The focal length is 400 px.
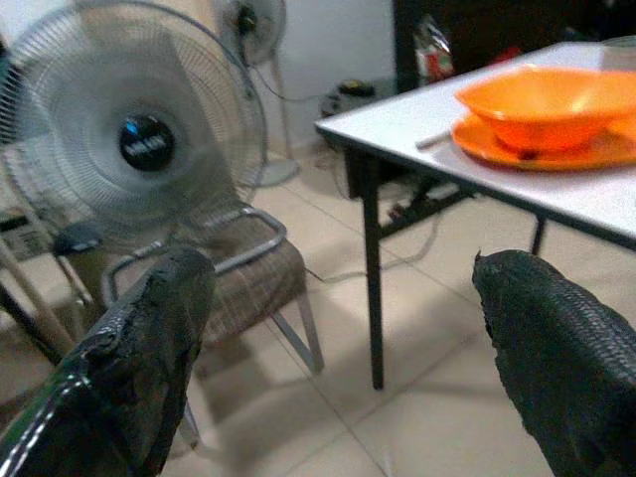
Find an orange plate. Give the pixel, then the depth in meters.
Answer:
(556, 147), 0.403 meters

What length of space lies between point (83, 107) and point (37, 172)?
13.1 centimetres

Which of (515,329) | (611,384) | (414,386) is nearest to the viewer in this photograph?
(611,384)

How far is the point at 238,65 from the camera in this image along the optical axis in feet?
2.31

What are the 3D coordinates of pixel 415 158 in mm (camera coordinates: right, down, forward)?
(117, -90, 471)

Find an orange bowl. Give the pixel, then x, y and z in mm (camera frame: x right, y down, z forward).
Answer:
(542,103), at (260, -151, 460)

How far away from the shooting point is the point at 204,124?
72.0 cm

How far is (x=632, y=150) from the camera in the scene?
15.31 inches

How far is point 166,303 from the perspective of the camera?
7.6 centimetres

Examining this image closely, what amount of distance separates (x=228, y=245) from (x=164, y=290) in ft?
2.66

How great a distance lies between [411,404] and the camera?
0.91 m

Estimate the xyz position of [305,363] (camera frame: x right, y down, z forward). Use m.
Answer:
(-0.027, 0.335, 1.058)

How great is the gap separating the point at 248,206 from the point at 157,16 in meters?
0.46

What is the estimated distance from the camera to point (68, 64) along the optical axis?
0.64 metres

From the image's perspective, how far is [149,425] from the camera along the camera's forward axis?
2.70 inches

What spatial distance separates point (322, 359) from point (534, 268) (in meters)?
0.98

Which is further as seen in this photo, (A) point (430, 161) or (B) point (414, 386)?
(B) point (414, 386)

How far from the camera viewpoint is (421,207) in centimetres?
76.3

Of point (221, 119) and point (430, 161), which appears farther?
point (221, 119)
